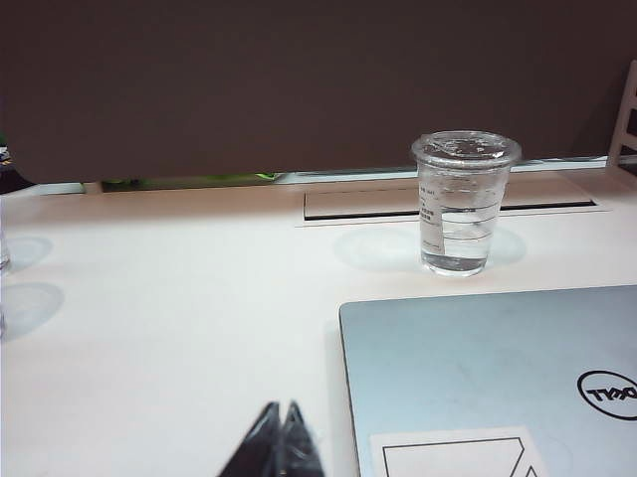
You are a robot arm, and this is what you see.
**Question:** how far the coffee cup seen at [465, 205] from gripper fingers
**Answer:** 33.8 cm.

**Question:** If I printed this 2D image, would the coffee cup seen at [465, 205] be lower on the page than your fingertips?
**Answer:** No.

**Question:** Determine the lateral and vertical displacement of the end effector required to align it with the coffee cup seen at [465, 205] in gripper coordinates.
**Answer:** Right: 12.8 cm and down: 8.7 cm.

